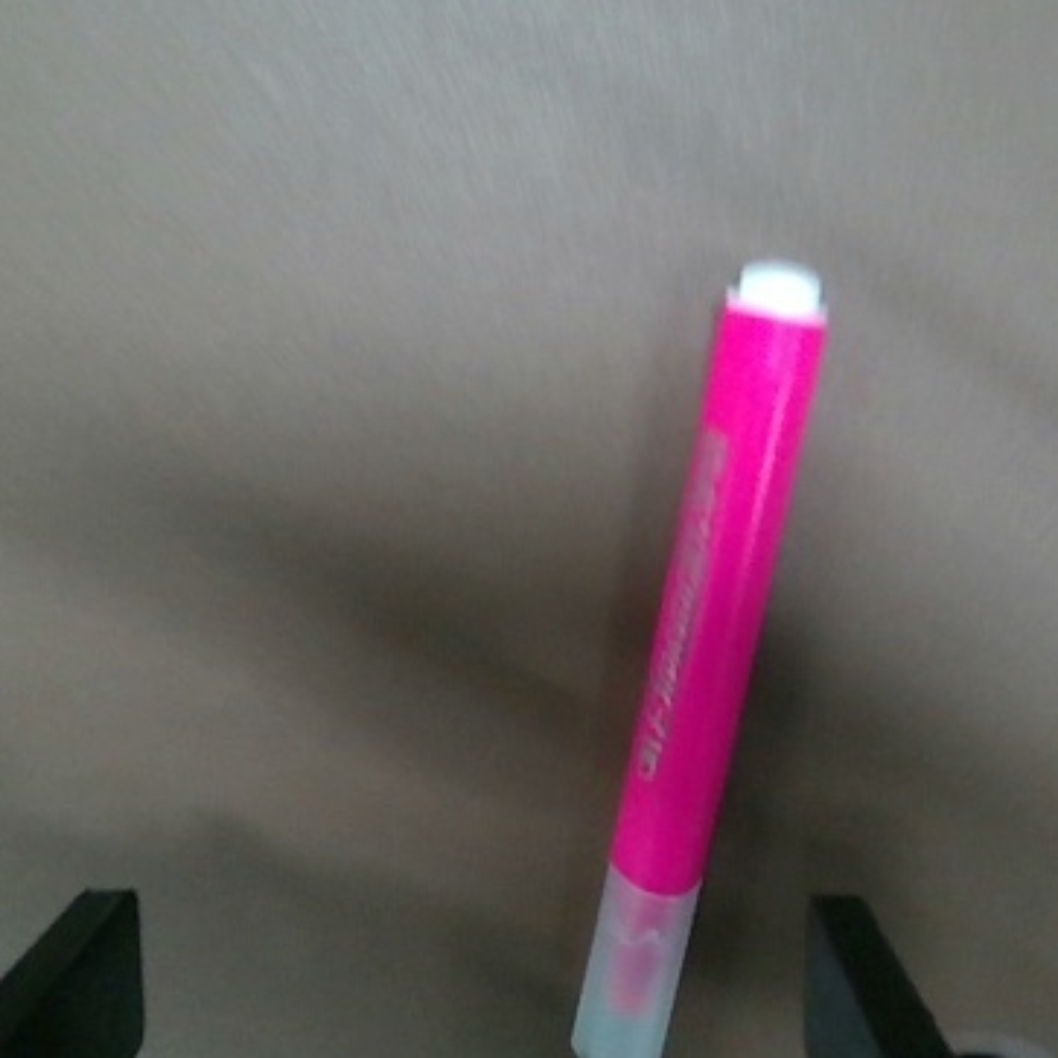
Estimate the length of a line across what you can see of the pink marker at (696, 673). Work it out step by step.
Real size: about 1.4 cm
Edge pixels: (651, 663), (745, 684)
Size in pixels = sqrt((745 - 651)^2 + (684 - 663)^2) = 96 px
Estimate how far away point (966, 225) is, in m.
0.16
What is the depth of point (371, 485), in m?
0.17
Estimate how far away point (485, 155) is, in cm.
15.8
